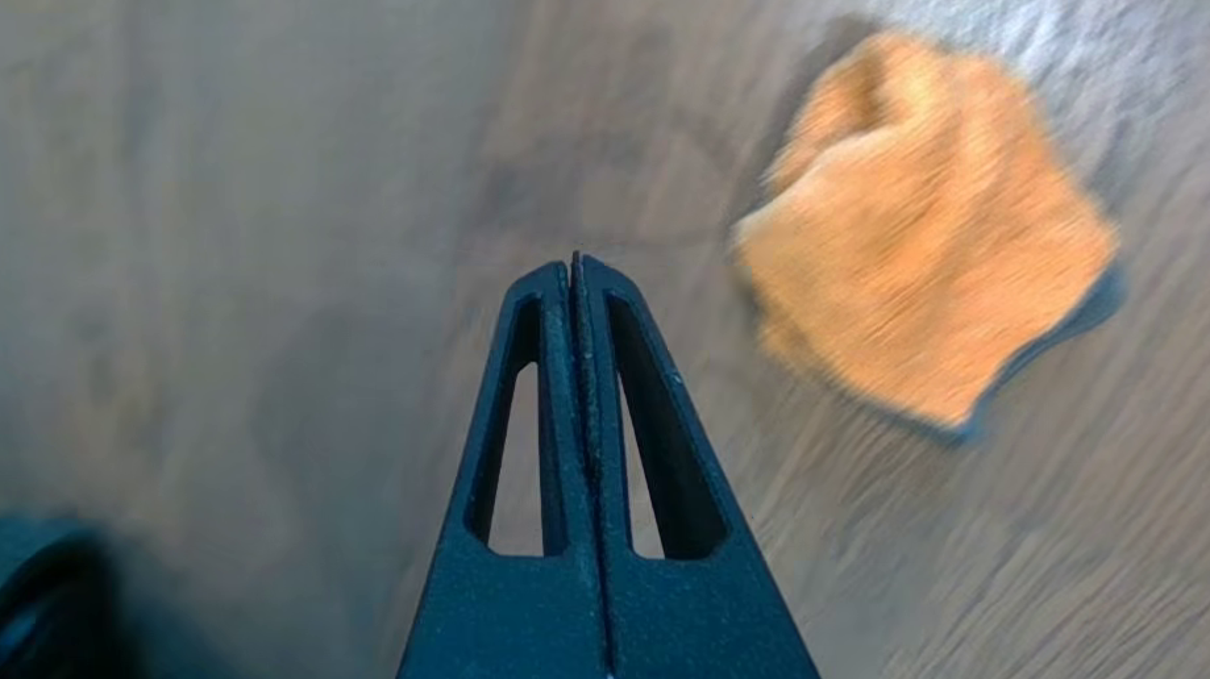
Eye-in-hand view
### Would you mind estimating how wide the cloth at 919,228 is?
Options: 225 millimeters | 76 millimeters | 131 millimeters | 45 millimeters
131 millimeters

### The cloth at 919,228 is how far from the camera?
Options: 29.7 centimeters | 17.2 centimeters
29.7 centimeters

